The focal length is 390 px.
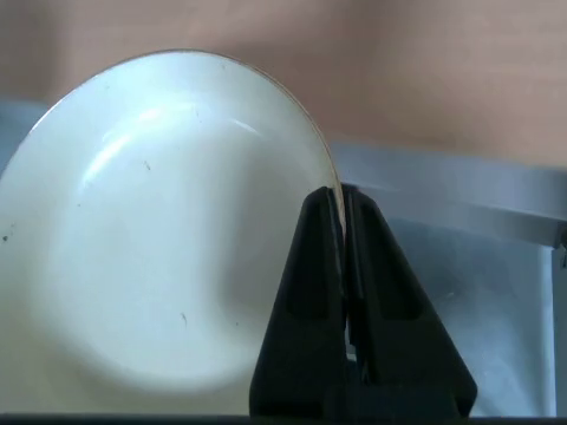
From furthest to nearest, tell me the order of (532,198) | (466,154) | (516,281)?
1. (516,281)
2. (532,198)
3. (466,154)

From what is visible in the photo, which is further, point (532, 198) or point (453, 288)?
point (453, 288)

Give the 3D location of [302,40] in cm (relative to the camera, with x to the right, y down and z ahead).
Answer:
(1.4, -11.8, 26.2)

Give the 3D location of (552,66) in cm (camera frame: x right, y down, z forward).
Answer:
(14.2, -7.7, 19.1)

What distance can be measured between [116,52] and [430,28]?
0.864ft

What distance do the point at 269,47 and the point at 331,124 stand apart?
0.268 ft

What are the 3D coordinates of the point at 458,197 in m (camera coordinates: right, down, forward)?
(0.253, -0.021, 0.535)

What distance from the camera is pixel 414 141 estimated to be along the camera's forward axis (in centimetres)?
21.4

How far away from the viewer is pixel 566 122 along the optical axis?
18.2cm

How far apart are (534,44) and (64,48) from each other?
0.392 m

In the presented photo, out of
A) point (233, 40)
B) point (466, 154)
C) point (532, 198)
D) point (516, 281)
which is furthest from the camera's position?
point (516, 281)

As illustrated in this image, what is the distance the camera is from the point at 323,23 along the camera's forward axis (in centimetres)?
25.9

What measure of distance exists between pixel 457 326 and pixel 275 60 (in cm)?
78.8

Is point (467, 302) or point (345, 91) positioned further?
point (467, 302)

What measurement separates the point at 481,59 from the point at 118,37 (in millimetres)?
299

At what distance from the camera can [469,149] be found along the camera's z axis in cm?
20.0

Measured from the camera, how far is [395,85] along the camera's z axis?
22.6 centimetres

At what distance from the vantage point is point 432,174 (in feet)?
1.840

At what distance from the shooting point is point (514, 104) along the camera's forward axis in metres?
0.195

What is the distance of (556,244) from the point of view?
2.242ft

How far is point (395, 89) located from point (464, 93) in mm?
40

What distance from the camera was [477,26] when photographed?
213 millimetres

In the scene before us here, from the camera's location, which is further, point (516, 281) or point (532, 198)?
point (516, 281)
